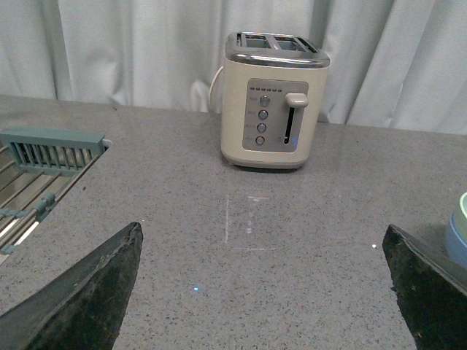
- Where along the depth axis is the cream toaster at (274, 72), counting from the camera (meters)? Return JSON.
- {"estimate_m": 0.399}
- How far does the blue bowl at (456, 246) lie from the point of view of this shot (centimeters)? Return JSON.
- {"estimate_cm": 31.9}
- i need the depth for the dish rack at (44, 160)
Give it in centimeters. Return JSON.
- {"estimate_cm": 60.3}
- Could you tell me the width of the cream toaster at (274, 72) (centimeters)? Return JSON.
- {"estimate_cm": 14.4}
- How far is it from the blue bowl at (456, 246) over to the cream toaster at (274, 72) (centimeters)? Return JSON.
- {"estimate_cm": 30.2}
